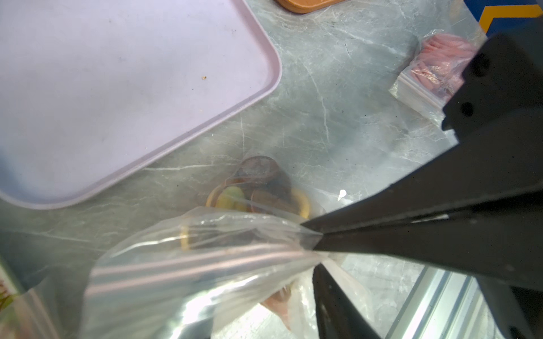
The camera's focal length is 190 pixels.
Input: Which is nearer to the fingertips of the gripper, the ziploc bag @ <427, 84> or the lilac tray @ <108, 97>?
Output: the lilac tray
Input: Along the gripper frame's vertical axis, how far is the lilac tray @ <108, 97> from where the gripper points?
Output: 6.7 cm up
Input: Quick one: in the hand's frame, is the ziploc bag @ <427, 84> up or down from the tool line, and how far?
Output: 6.9 cm up
